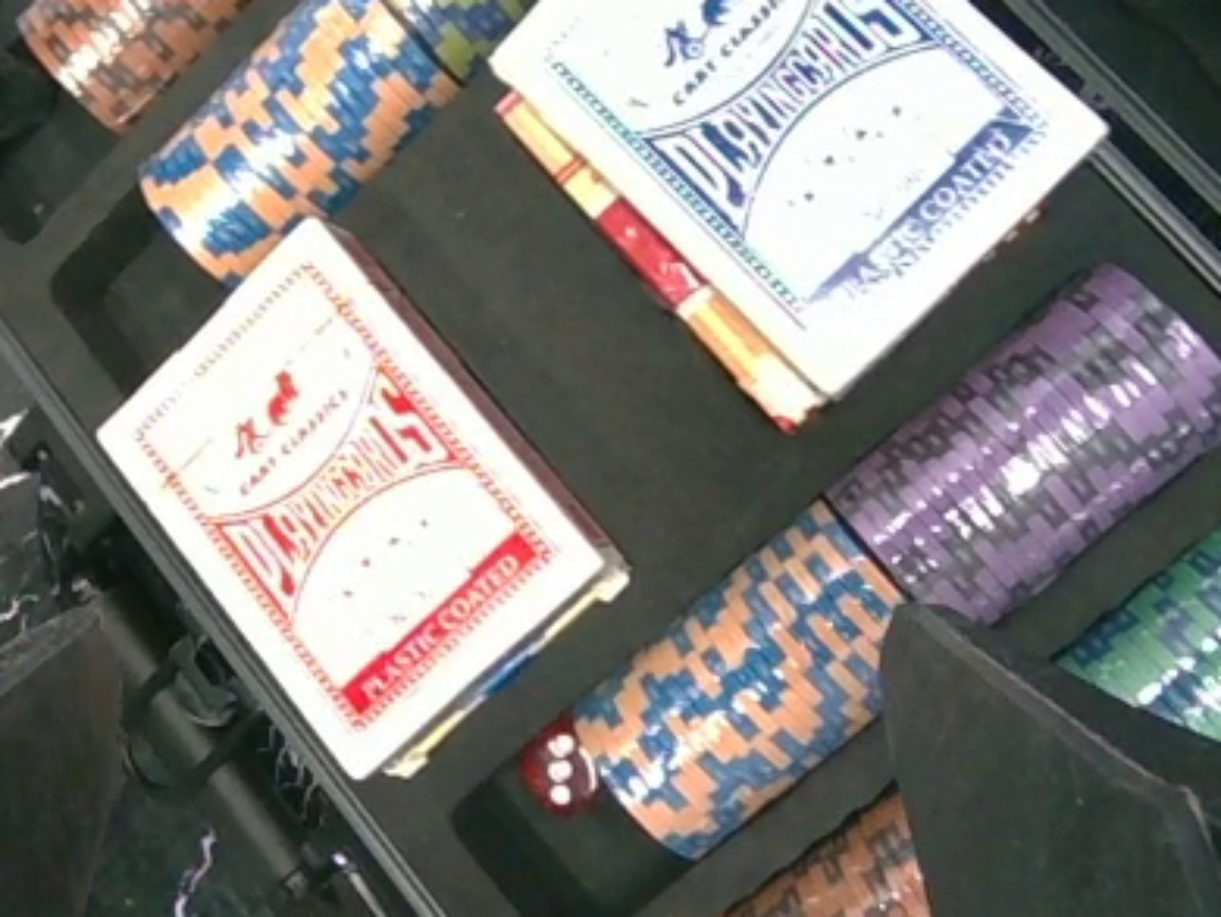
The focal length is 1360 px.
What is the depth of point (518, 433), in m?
0.269
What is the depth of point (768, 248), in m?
0.244
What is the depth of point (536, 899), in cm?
28.6
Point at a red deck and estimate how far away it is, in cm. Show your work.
Pixel: (358, 489)
Opposite edges: (201, 326), (491, 675)
Size in the image = √((491 - 201)² + (675 - 326)²) = 454 px
Physical size ≈ 9.0 cm
Distance from the camera = focal length · physical size / size in the image = 1360 · 9.0 / 454 = 27.0 cm
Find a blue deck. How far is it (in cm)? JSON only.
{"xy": [796, 82], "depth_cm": 24.2}
